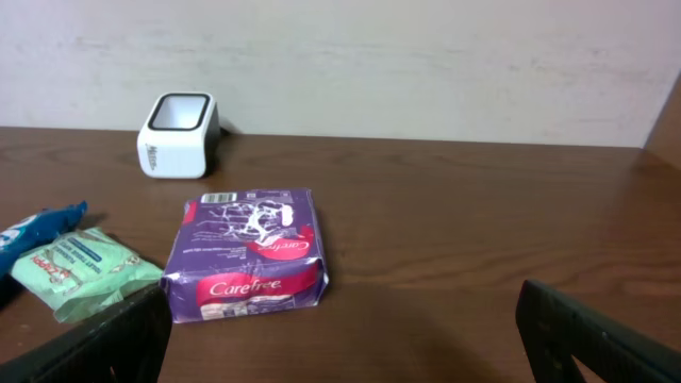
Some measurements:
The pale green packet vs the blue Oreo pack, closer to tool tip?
It's the pale green packet that's closer.
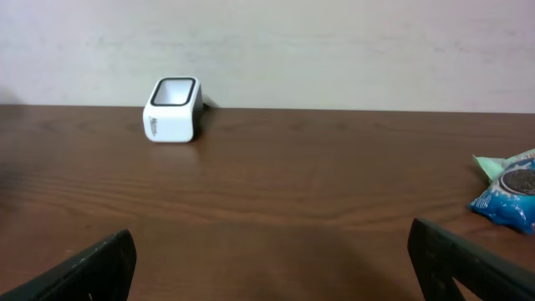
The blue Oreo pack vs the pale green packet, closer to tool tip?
It's the blue Oreo pack that's closer.
